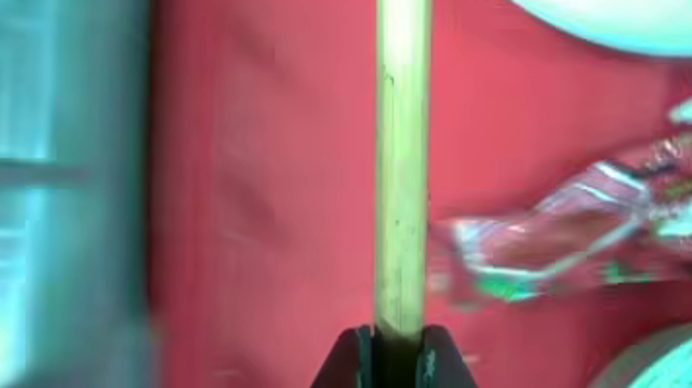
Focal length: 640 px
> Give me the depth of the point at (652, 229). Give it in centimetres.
18.8 cm
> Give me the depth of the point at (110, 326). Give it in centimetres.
20.9 cm
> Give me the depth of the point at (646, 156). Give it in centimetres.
19.5 cm
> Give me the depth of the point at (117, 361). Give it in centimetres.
21.0 cm
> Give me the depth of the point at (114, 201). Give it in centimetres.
20.1 cm
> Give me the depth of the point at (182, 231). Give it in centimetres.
21.2 cm
